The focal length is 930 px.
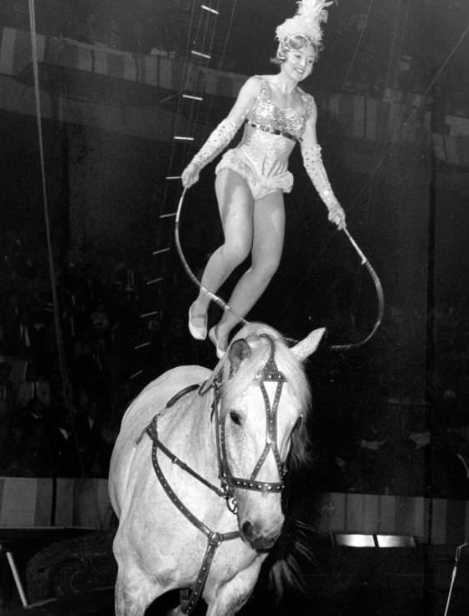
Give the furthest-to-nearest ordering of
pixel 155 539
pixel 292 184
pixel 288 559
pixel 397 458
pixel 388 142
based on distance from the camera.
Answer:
pixel 397 458, pixel 388 142, pixel 292 184, pixel 288 559, pixel 155 539

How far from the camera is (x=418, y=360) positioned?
6.32 meters

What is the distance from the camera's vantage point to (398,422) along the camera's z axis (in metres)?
6.59

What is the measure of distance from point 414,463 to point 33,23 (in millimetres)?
4327

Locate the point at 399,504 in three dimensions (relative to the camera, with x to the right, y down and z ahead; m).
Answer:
(1.32, 1.57, 7.36)

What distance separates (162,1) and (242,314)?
182 cm

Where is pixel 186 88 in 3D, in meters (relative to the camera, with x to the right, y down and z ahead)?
(-0.27, -1.24, 5.35)

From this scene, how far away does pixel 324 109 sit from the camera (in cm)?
536

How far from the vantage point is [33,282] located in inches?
225

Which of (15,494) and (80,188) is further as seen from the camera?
(15,494)

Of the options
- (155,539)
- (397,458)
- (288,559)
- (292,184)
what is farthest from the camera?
(397,458)

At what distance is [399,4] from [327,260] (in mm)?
1708

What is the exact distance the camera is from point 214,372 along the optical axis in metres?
3.28

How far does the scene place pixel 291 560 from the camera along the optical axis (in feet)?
13.0

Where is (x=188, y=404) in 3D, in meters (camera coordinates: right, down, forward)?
(-0.17, 0.36, 3.47)

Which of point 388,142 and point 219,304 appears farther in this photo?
point 388,142

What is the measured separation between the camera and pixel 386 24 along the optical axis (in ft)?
18.4

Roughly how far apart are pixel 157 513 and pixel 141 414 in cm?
84

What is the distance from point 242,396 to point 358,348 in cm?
298

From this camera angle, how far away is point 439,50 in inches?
231

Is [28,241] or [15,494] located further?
[15,494]

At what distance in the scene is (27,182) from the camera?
5.61 m

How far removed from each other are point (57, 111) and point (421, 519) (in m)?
4.27
